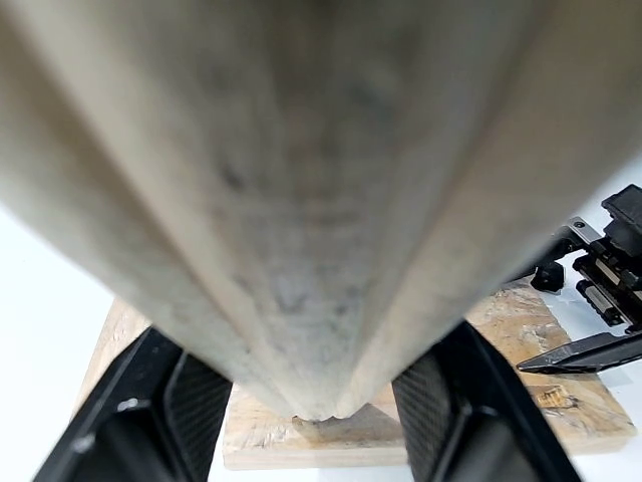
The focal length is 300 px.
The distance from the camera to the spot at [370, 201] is 3.7 cm.
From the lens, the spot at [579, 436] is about 17.8 cm away.
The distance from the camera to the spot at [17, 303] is 22.1 cm.
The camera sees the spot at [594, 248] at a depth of 21.6 cm.
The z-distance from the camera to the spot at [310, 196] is 3.6 cm.
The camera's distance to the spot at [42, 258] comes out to 25.5 cm.
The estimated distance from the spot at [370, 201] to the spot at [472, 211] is 1.4 cm.
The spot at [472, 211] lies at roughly 4.0 cm from the camera.
